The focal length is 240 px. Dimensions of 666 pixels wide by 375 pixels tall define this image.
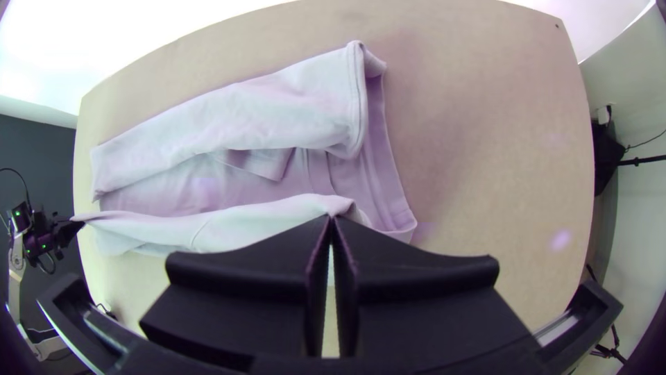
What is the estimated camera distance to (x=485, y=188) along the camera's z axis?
191 mm

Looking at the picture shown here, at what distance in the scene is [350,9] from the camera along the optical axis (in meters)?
0.234

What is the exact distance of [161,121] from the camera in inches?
9.98

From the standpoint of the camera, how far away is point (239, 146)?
8.28 inches

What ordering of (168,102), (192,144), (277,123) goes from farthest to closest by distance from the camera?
(168,102) → (192,144) → (277,123)

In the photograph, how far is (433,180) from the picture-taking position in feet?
0.668

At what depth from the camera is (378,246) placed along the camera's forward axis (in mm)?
63

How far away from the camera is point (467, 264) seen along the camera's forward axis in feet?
0.125

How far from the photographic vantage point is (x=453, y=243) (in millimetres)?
194

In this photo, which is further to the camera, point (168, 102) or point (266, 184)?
point (168, 102)

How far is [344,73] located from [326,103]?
2.8 centimetres

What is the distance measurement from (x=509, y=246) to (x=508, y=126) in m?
0.121

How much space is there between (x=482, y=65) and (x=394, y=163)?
14.3cm

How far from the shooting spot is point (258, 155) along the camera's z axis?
232mm

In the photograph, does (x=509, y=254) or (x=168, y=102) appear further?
(x=168, y=102)

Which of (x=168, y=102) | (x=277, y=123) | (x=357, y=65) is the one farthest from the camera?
(x=168, y=102)

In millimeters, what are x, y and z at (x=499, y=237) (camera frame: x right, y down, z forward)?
(165, 77, 183)

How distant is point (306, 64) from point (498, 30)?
0.731 ft

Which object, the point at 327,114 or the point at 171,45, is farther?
the point at 171,45

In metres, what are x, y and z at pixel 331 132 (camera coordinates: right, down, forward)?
(0.000, -0.020, 0.180)

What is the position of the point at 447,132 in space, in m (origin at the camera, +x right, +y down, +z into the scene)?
(0.108, -0.024, 0.203)

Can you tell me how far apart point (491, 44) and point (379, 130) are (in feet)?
0.543

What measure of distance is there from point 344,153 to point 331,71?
0.222ft
